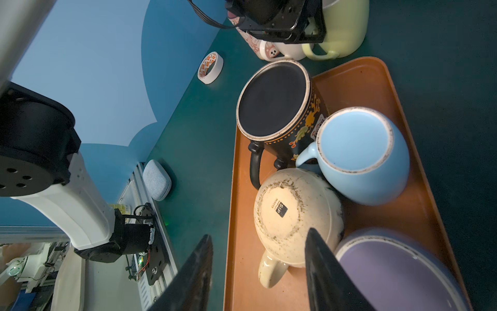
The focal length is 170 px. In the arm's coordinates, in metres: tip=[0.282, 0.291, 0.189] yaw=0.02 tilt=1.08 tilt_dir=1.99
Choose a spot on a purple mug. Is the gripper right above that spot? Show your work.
Purple mug: pixel (398, 271)
Where the gripper would land: (328, 239)
Error right in the picture ≈ 0.062 m
Error up in the picture ≈ -0.018 m
Picture right, in the arm's axes = (cos(yaw), sin(yaw)) = (cos(0.02), sin(0.02)) = (1.000, 0.020)
Picture up, in the arm's axes = (-sin(yaw), cos(yaw)) = (-0.020, 1.000)
Move = error right * picture right + error up * picture up = 0.062 * (1.000, 0.020) + (-0.018) * (-0.020, 1.000) = (0.062, -0.017) m
Target = tip + move = (0.282, 0.291) + (0.062, -0.017) = (0.344, 0.274) m
Distance to move = sqrt(0.062^2 + (-0.017)^2) = 0.064 m
Lined up (within 0.02 m)? 0.064 >= 0.02, so no
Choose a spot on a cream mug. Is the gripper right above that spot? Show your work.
Cream mug: pixel (293, 210)
Where the gripper would land: (328, 239)
Error right in the picture ≈ -0.008 m
Error up in the picture ≈ 0.024 m
Picture right, in the arm's axes = (cos(yaw), sin(yaw)) = (cos(0.02), sin(0.02)) = (1.000, 0.020)
Picture up, in the arm's axes = (-sin(yaw), cos(yaw)) = (-0.020, 1.000)
Move = error right * picture right + error up * picture up = -0.008 * (1.000, 0.020) + 0.024 * (-0.020, 1.000) = (-0.008, 0.024) m
Target = tip + move = (0.282, 0.291) + (-0.008, 0.024) = (0.274, 0.315) m
Distance to move = sqrt((-0.008)^2 + 0.024^2) = 0.025 m
Lined up (within 0.02 m)? 0.025 >= 0.02, so no
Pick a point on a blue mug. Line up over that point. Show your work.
Blue mug: pixel (363, 156)
Where the gripper would land: (328, 239)
Error right in the picture ≈ 0.062 m
Error up in the picture ≈ 0.056 m
Picture right, in the arm's axes = (cos(yaw), sin(yaw)) = (cos(0.02), sin(0.02)) = (1.000, 0.020)
Picture up, in the arm's axes = (-sin(yaw), cos(yaw)) = (-0.020, 1.000)
Move = error right * picture right + error up * picture up = 0.062 * (1.000, 0.020) + 0.056 * (-0.020, 1.000) = (0.061, 0.057) m
Target = tip + move = (0.282, 0.291) + (0.061, 0.057) = (0.343, 0.348) m
Distance to move = sqrt(0.061^2 + 0.057^2) = 0.083 m
Already lined up (within 0.02 m)? 0.083 >= 0.02, so no
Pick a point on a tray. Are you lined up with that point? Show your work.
Tray: pixel (377, 80)
Where the gripper would land: (328, 239)
Error right in the picture ≈ 0.105 m
Error up in the picture ≈ 0.187 m
Picture right, in the arm's axes = (cos(yaw), sin(yaw)) = (cos(0.02), sin(0.02)) = (1.000, 0.020)
Picture up, in the arm's axes = (-sin(yaw), cos(yaw)) = (-0.020, 1.000)
Move = error right * picture right + error up * picture up = 0.105 * (1.000, 0.020) + 0.187 * (-0.020, 1.000) = (0.101, 0.189) m
Target = tip + move = (0.282, 0.291) + (0.101, 0.189) = (0.383, 0.480) m
Distance to move = sqrt(0.101^2 + 0.189^2) = 0.214 m
Lined up (within 0.02 m)? 0.214 >= 0.02, so no
